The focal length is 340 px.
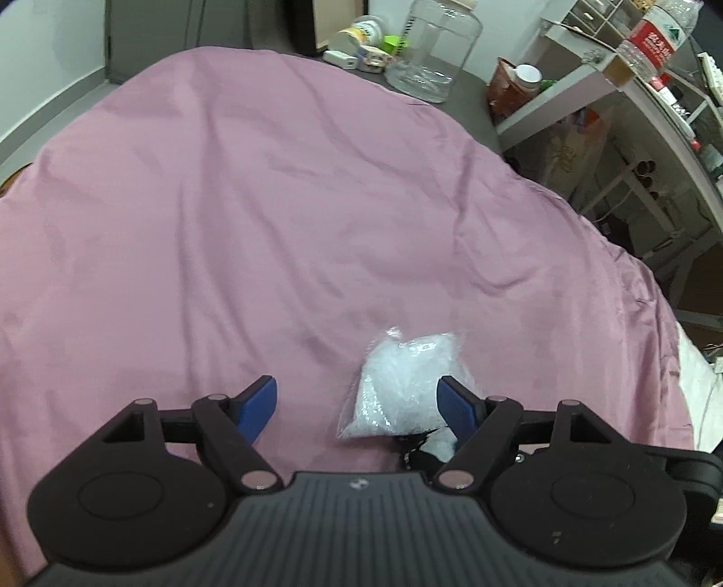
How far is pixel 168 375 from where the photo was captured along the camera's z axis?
0.152 metres

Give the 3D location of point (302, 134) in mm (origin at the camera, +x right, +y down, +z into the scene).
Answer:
(-47, -142, 259)

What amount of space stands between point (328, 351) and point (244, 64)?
32.1 cm

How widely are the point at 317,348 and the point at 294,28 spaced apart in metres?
0.525

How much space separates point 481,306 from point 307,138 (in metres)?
0.196

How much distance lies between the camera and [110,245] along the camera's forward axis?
0.169m

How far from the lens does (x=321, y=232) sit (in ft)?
0.733

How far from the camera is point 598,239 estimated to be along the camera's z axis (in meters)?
0.349

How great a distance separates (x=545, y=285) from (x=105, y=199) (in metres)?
0.366

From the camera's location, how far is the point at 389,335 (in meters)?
0.202

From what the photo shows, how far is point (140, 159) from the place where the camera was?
0.199 meters

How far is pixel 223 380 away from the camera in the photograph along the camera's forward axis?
161mm

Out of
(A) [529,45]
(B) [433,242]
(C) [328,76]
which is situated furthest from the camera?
(A) [529,45]

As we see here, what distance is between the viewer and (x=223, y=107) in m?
0.243

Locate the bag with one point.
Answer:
[400,384]

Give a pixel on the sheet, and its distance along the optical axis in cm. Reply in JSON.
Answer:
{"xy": [226, 226], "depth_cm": 20.0}

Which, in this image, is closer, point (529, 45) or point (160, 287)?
point (160, 287)

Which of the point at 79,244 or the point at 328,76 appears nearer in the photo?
the point at 79,244

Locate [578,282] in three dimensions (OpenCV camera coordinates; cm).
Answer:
(22.4, -2.0, 29.1)

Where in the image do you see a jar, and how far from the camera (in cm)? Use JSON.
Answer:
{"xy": [434, 50], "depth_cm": 39.5}
